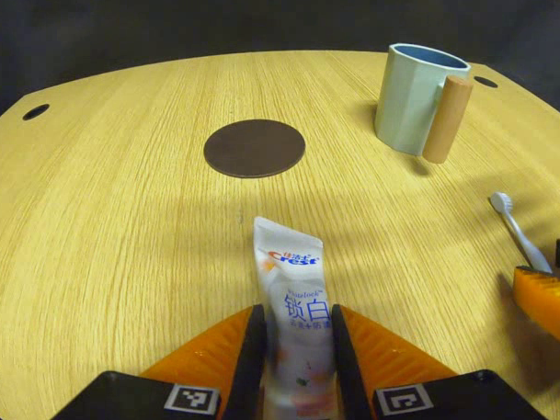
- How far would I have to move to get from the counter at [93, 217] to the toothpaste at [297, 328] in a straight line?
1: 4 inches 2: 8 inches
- 2
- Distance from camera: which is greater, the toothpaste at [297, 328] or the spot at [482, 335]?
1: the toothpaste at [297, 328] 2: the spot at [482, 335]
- 2
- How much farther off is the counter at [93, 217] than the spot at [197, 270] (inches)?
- 1 inch
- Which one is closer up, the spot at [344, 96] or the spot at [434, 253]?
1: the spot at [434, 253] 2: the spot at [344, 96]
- 1
